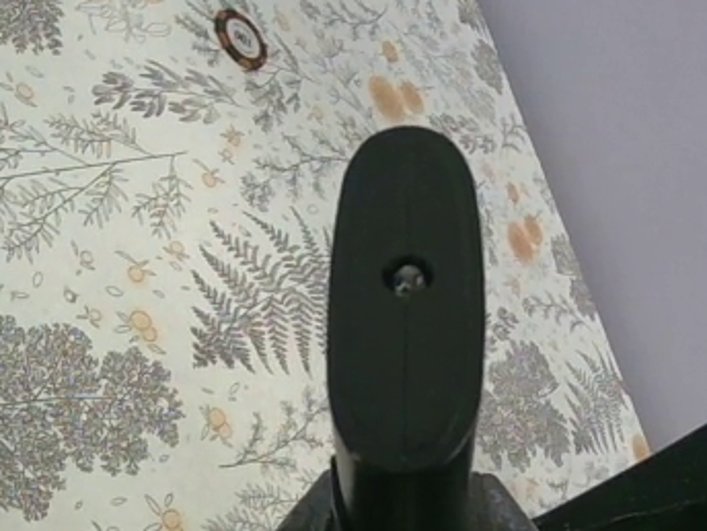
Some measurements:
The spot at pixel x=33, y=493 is 0 mm above the table.
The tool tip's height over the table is 238 mm.
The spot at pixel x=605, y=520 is 242 mm above the table.
